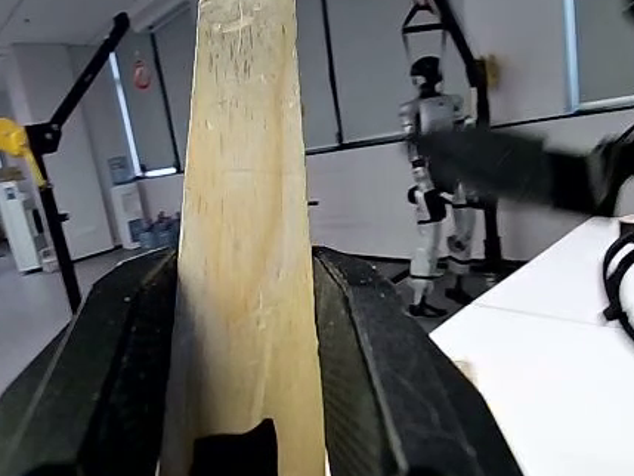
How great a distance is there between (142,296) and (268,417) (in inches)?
1.15

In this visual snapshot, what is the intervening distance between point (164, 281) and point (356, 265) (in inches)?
1.40

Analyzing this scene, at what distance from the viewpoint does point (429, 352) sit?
0.065 metres

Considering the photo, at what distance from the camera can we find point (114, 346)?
2.29 inches

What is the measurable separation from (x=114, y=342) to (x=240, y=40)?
3.27 inches

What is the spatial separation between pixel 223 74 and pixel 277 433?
80mm

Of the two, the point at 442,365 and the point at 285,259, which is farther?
the point at 285,259

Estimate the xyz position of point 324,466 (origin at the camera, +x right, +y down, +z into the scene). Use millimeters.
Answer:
(1, 36, 74)

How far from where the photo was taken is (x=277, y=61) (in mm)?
110

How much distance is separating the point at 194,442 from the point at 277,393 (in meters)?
0.016

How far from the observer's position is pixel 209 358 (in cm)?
7.8

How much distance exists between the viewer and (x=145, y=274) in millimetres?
75

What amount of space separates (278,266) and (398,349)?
30 mm

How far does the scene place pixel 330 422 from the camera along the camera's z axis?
7.4 cm

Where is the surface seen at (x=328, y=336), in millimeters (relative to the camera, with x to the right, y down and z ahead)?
(2, 17, 78)

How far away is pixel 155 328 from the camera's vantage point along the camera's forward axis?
71 millimetres

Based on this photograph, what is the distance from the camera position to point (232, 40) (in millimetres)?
110

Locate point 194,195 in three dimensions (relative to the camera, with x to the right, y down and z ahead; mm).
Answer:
(-26, -9, 92)

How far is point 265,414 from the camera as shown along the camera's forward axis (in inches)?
2.98
